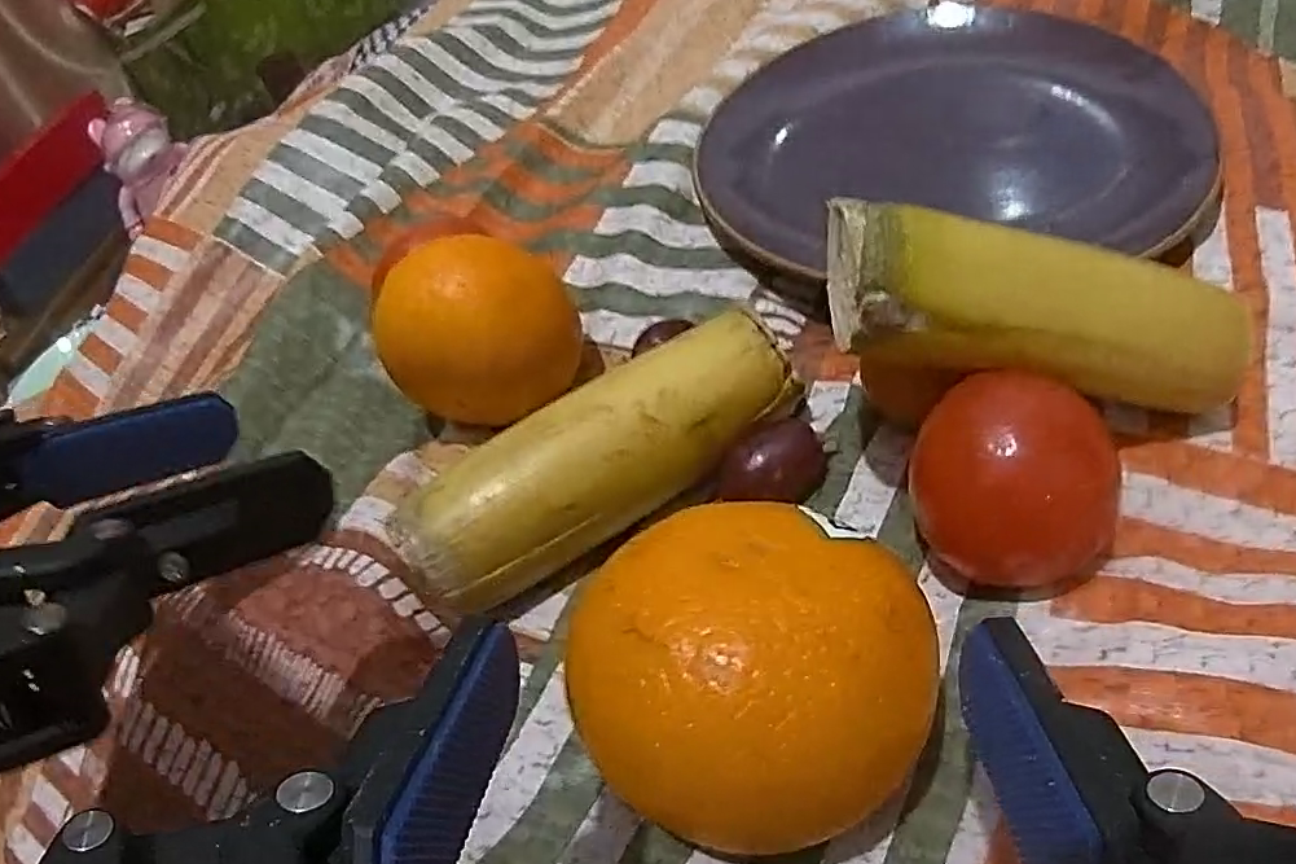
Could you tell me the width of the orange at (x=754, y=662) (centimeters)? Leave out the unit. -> 6.3
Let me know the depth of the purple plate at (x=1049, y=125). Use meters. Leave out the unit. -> 0.265
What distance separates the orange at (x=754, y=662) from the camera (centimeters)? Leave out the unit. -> 11.6
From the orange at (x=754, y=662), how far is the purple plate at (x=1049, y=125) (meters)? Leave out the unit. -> 0.239
